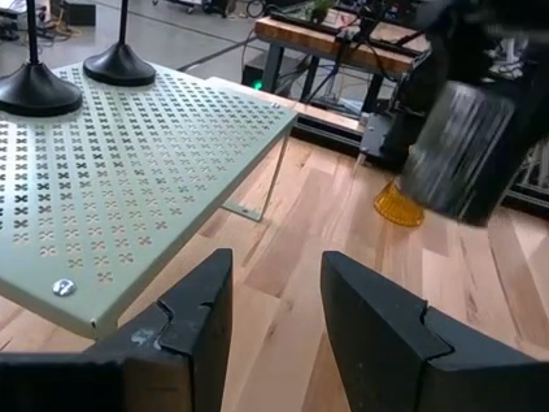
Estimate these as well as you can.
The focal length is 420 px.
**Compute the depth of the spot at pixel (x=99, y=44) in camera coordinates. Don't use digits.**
three thousand five hundred eighty-two millimetres

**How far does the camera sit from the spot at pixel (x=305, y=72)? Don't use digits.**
two thousand six hundred fifty-five millimetres

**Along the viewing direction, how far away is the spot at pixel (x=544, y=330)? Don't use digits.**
four hundred fifty-one millimetres

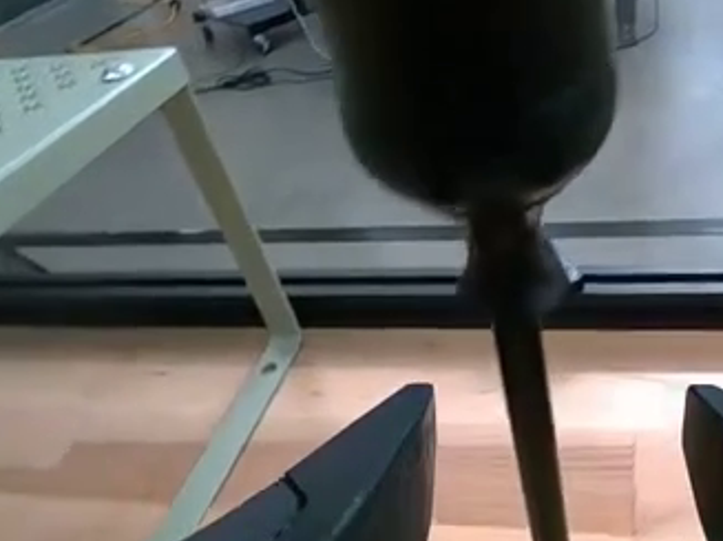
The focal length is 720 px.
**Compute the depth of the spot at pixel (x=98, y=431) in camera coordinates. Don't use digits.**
three hundred twenty-six millimetres

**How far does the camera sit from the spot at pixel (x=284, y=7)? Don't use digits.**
three thousand five hundred twenty-one millimetres

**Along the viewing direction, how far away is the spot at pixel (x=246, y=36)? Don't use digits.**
three thousand seven hundred fifty-five millimetres

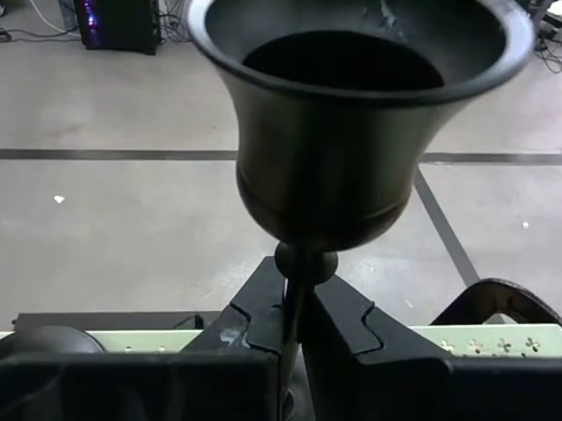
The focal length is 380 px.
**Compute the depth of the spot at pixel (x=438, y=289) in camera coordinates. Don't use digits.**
one thousand four hundred sixty-nine millimetres

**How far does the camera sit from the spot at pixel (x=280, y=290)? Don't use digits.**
eighty-two millimetres

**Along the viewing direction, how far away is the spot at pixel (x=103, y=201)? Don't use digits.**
one thousand five hundred thirty-two millimetres

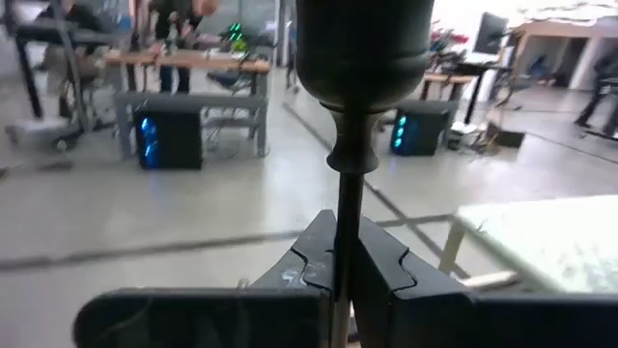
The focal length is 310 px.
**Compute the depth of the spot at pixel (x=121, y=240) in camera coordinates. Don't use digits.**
one thousand seven hundred twenty-one millimetres

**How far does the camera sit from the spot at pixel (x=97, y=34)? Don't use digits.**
two thousand six hundred sixty-six millimetres

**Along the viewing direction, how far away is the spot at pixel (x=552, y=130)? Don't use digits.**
four thousand four hundred sixty-three millimetres

